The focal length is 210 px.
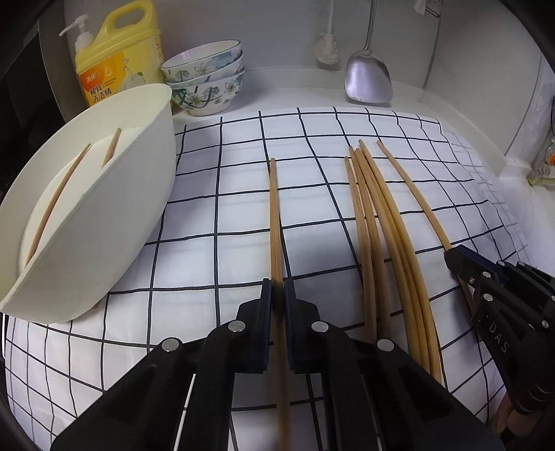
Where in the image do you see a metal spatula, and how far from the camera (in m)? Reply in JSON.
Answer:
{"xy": [367, 80], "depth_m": 0.252}

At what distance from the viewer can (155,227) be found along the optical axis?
15.2cm

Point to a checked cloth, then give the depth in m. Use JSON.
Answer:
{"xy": [215, 222], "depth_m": 0.156}

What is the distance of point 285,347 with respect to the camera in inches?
4.27

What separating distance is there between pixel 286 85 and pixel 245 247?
0.334 meters

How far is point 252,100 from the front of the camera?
293 mm

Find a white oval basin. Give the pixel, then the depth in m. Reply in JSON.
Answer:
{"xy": [104, 208], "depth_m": 0.083}

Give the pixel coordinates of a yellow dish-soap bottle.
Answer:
(118,52)

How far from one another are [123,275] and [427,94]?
63.4 centimetres

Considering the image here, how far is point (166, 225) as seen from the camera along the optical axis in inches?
6.03

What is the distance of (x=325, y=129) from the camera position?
225 mm

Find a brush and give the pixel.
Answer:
(325, 49)

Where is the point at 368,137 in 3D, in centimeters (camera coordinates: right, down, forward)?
(11.0, -11.4, 22.4)

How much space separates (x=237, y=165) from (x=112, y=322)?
173mm

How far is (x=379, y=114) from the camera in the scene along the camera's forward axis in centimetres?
23.2

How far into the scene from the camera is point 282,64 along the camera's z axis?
29.4cm

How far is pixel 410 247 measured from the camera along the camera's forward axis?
14.0 cm

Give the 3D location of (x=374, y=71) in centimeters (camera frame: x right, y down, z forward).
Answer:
(15.4, -25.7, 24.2)

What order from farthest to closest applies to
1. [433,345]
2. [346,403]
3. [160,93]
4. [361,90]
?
1. [361,90]
2. [160,93]
3. [433,345]
4. [346,403]

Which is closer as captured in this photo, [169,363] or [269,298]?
[169,363]

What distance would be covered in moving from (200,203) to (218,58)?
0.187m

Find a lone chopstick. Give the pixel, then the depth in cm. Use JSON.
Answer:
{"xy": [274, 215], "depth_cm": 15.8}
